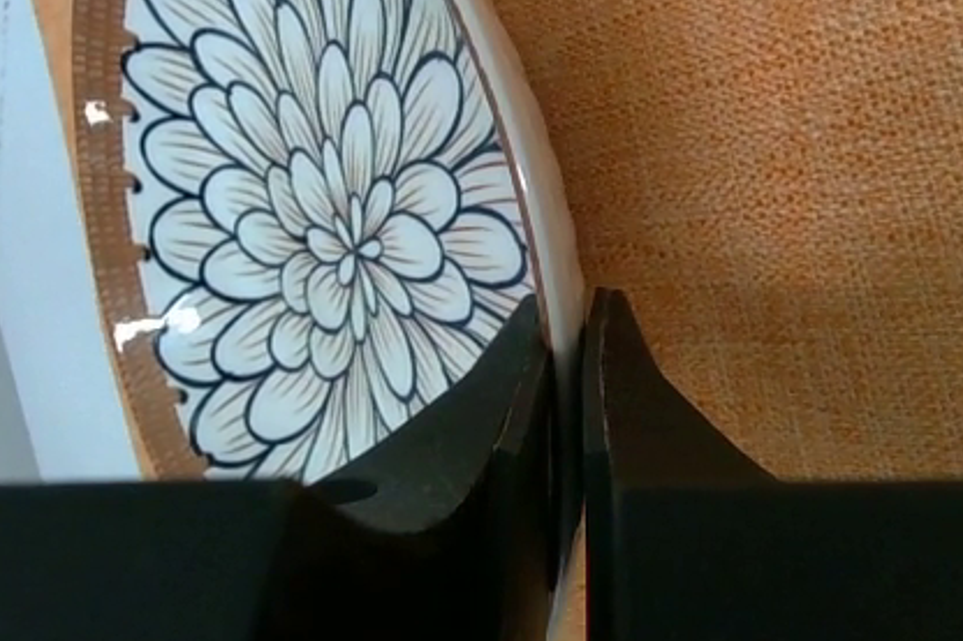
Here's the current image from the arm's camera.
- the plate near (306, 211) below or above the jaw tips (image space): Above.
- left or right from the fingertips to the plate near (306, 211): Left.
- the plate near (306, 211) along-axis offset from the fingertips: 0.059 m.
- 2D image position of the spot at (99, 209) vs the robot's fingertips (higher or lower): Higher.
